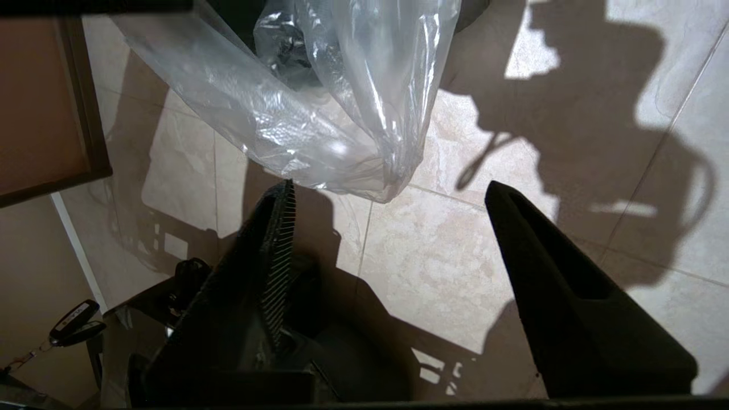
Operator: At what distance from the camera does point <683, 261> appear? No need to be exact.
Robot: ~410mm
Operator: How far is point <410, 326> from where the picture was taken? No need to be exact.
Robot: ~609mm
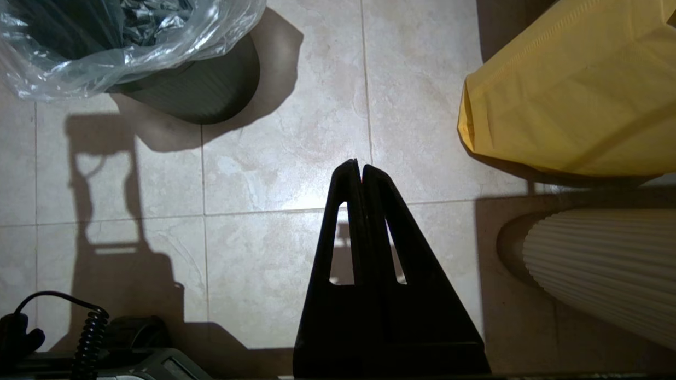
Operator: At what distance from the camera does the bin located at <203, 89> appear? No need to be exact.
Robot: ~478mm
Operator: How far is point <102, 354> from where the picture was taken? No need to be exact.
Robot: ~413mm
